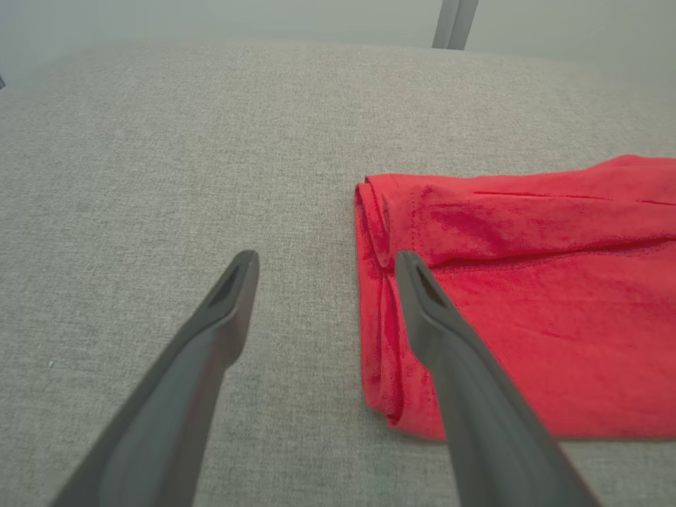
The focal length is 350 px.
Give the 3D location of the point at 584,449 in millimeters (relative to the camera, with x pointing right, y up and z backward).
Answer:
(96, -77, -138)

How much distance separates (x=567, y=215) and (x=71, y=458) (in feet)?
0.77

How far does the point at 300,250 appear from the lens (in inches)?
6.83

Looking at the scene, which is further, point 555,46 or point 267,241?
point 555,46

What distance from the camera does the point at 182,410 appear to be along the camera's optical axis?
0.205 feet

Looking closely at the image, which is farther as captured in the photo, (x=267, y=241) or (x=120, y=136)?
(x=120, y=136)

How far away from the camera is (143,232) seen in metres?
0.17

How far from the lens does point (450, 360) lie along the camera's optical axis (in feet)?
0.24

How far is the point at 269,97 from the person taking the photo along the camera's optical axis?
0.879ft

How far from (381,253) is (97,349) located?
130 mm

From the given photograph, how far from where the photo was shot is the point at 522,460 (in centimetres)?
5.7

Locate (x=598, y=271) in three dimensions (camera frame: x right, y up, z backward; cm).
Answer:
(12.5, -0.8, -16.9)

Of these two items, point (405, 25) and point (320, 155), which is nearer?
point (320, 155)

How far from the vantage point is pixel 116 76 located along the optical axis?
11.55 inches

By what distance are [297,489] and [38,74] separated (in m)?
0.44

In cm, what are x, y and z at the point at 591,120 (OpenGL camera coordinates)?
(20.2, 10.7, -27.5)

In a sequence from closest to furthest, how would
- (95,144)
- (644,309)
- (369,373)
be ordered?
(369,373)
(644,309)
(95,144)

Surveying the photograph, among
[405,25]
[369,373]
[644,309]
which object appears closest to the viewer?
[369,373]

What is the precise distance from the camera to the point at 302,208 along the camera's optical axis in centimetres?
19.0

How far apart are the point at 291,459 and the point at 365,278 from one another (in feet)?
0.26

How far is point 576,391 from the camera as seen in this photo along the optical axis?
14.0cm

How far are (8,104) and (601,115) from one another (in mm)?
499

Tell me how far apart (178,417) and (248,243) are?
0.391 feet
